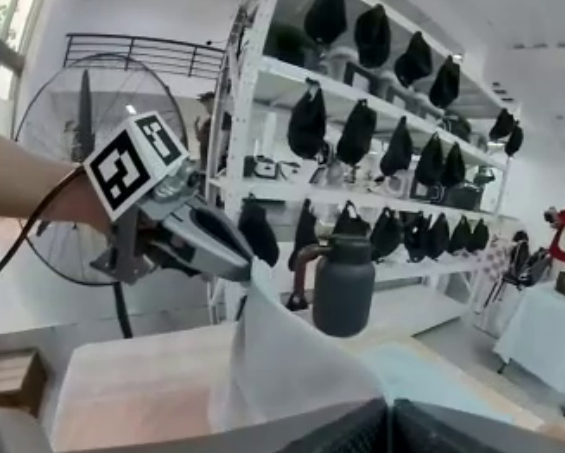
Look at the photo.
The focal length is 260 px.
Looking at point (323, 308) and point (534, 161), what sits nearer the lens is point (323, 308).
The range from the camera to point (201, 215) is 0.32 metres.
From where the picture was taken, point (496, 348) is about 1.15 metres away.
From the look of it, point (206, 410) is 0.35 metres from the camera.
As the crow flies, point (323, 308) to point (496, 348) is 1.50 metres.
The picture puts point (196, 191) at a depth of 0.33 metres.
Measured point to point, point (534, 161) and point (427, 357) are 5.70 metres apart.
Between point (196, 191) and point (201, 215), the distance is 0.03 metres.
